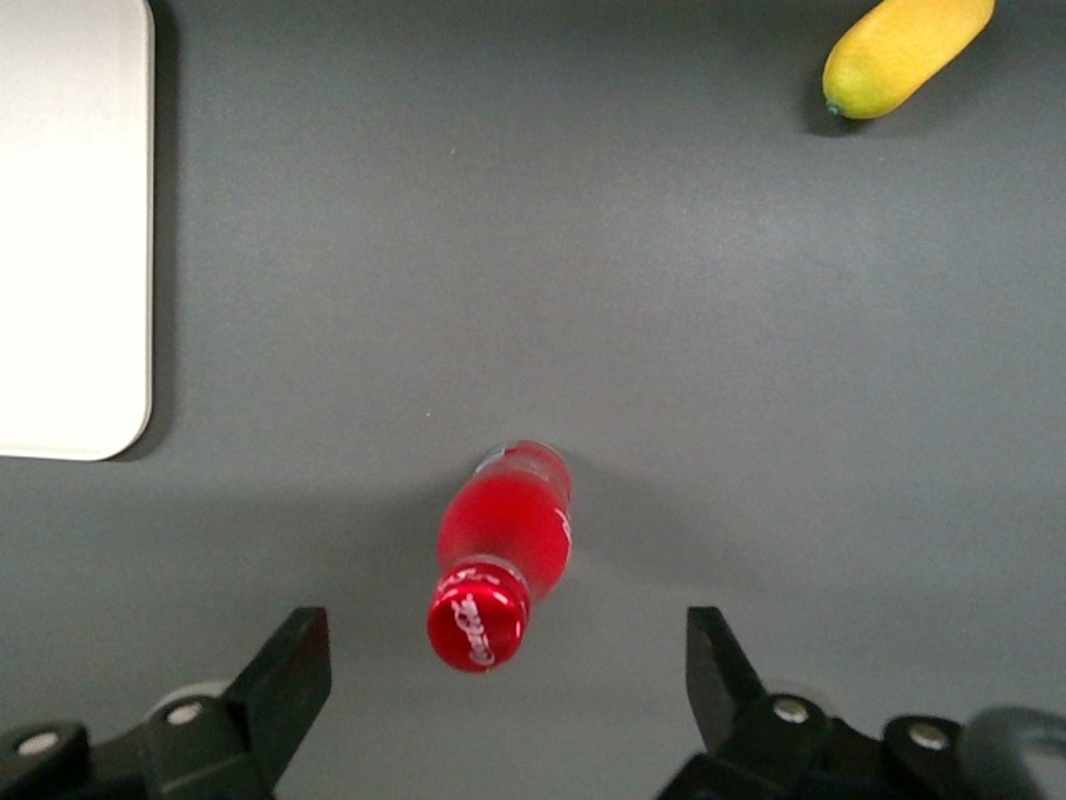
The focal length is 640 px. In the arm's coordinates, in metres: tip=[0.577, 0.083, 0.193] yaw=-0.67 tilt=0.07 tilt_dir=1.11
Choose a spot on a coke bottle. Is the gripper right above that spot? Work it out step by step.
Coke bottle: pixel (502, 559)
Going straight down, the gripper lands at: (505, 597)
Offset right in the picture ≈ -0.002 m
Offset up in the picture ≈ 0.006 m
Picture right, in the arm's axes = (cos(yaw), sin(yaw)) = (cos(-0.67), sin(-0.67)) = (0.784, -0.621)
Picture up, in the arm's axes = (-sin(yaw), cos(yaw)) = (0.621, 0.784)
Move = offset right * picture right + offset up * picture up = -0.002 * (0.784, -0.621) + 0.006 * (0.621, 0.784) = (0.002, 0.006) m
Goal = tip + move = (0.577, 0.083) + (0.002, 0.006) = (0.579, 0.089) m
Distance to move = sqrt(0.002^2 + 0.006^2) = 0.006 m
Lined up (within 0.02 m)? 0.006 < 0.02, so yes
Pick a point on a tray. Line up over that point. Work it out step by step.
Tray: pixel (67, 234)
Going straight down, the gripper lands at: (505, 597)
Offset right in the picture ≈ -0.253 m
Offset up in the picture ≈ 0.139 m
Picture right, in the arm's axes = (cos(yaw), sin(yaw)) = (cos(-0.67), sin(-0.67)) = (0.784, -0.621)
Picture up, in the arm's axes = (-sin(yaw), cos(yaw)) = (0.621, 0.784)
Move = offset right * picture right + offset up * picture up = -0.253 * (0.784, -0.621) + 0.139 * (0.621, 0.784) = (-0.112, 0.266) m
Goal = tip + move = (0.577, 0.083) + (-0.112, 0.266) = (0.465, 0.349) m
Distance to move = sqrt((-0.112)^2 + 0.266^2) = 0.289 m
Lined up before the move (within 0.02 m)? 0.289 >= 0.02, so no
